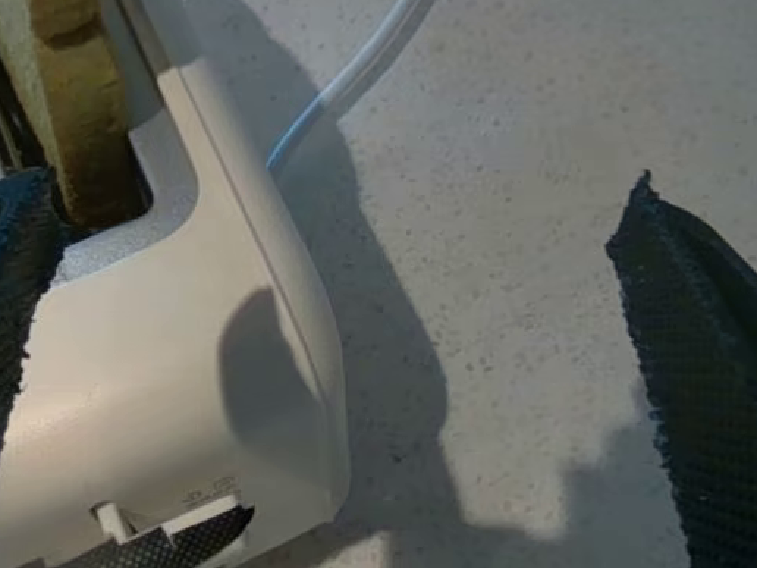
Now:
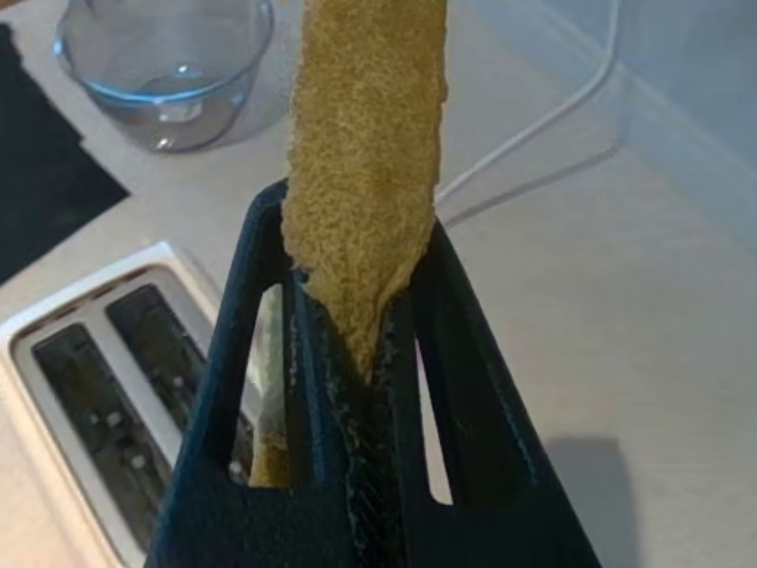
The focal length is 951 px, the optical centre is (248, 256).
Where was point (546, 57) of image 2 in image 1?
out of view
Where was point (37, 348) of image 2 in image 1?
out of view
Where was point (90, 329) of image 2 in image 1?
out of view
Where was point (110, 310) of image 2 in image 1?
out of view
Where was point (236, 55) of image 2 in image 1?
out of view
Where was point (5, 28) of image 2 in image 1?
out of view
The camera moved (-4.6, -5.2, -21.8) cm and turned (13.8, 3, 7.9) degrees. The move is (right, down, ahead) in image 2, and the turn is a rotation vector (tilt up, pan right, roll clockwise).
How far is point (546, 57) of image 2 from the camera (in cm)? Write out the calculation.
Match in image 1: out of view, so can't triangulate
Depth by eye ≈ 79.4 cm
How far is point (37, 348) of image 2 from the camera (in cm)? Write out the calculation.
Match in image 1: out of view, so can't triangulate
Depth by eye ≈ 48.0 cm
